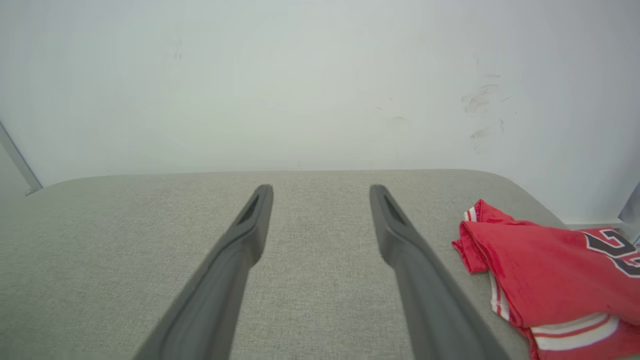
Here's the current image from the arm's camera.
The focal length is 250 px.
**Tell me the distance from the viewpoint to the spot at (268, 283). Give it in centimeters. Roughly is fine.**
28 cm

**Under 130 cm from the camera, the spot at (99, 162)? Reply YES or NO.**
YES

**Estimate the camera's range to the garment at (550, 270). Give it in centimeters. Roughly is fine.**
23 cm

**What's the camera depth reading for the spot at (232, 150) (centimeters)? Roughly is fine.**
71 cm

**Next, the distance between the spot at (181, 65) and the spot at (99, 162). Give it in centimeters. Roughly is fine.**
46 cm

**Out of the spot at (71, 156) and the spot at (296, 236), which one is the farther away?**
the spot at (71, 156)

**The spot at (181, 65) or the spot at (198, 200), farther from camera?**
the spot at (181, 65)

